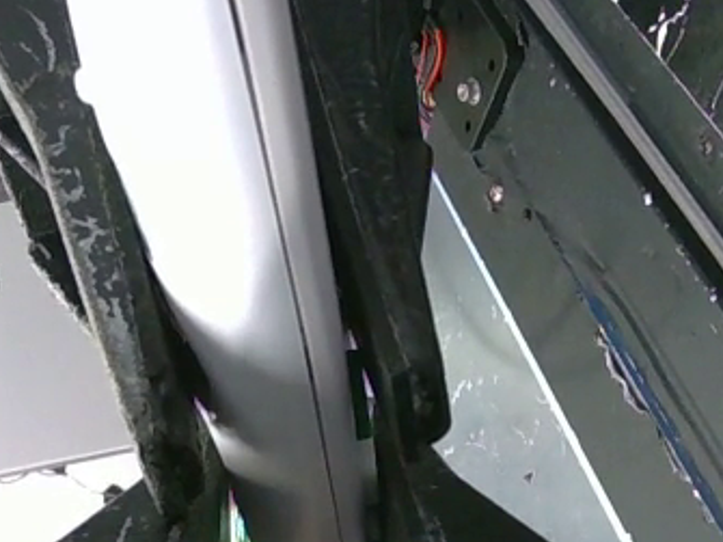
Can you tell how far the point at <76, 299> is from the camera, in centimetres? Approx. 12.9 centimetres
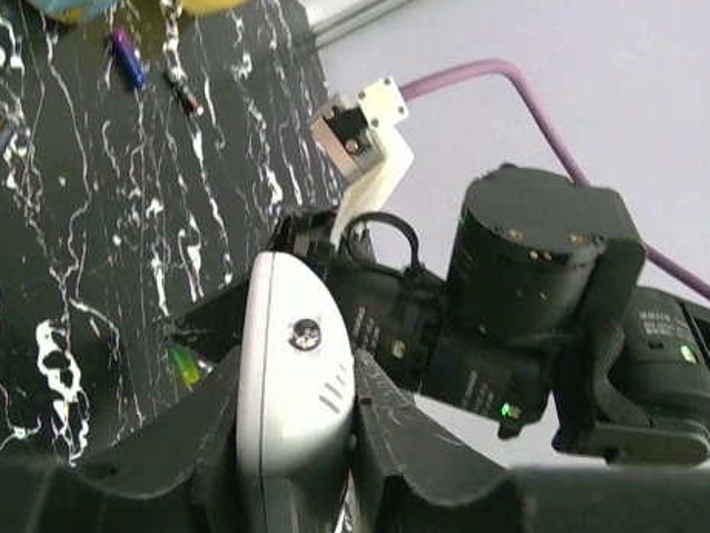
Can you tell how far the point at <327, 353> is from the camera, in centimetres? Approx. 9.7 centimetres
